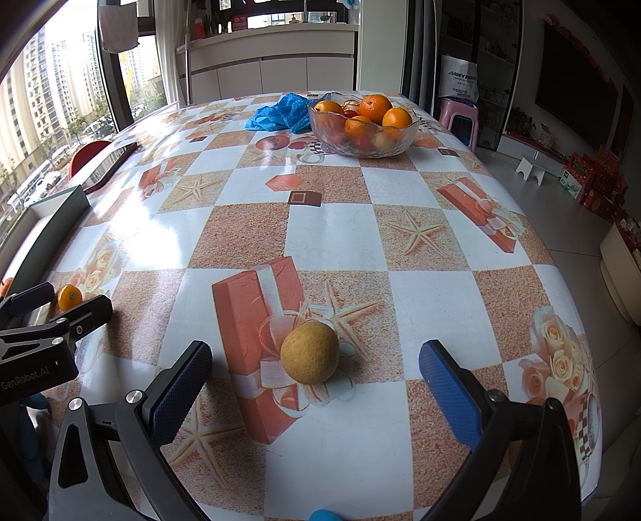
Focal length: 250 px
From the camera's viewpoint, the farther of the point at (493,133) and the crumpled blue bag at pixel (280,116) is the point at (493,133).
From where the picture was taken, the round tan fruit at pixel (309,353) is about 0.093 m away.
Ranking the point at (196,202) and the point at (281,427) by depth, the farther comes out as the point at (196,202).
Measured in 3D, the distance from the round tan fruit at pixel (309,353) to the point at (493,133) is 2.417 m.
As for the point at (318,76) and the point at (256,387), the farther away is the point at (318,76).
